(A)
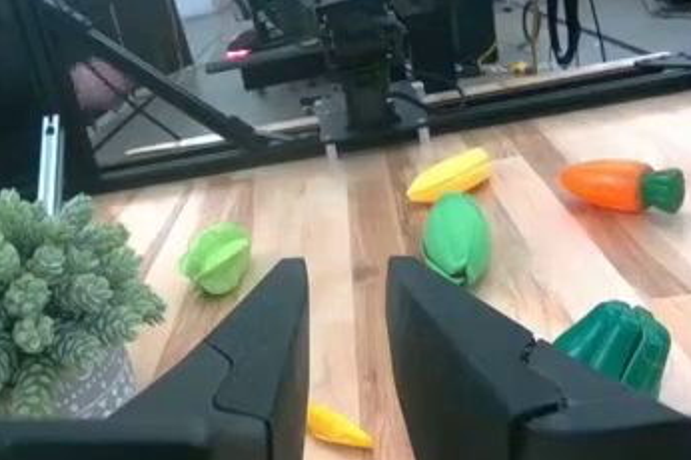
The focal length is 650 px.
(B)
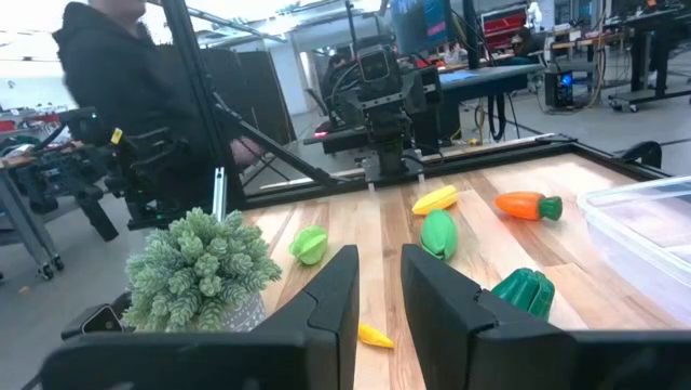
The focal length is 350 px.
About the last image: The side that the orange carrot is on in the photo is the right.
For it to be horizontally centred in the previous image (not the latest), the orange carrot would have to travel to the left.
